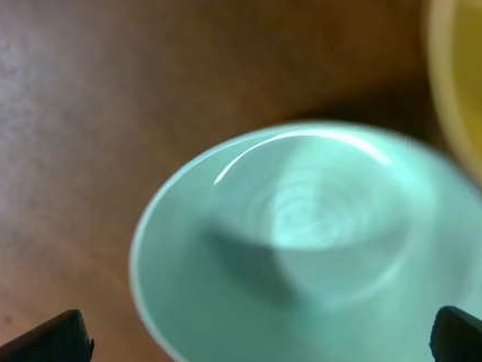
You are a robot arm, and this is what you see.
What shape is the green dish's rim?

Round, looking oval here

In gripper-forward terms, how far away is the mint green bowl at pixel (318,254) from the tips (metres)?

approximately 0.068 meters

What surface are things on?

A brown, wood-like surface

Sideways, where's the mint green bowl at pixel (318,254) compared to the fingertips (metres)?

0.025 meters right

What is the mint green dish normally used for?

It is normally used for holding or serving food.

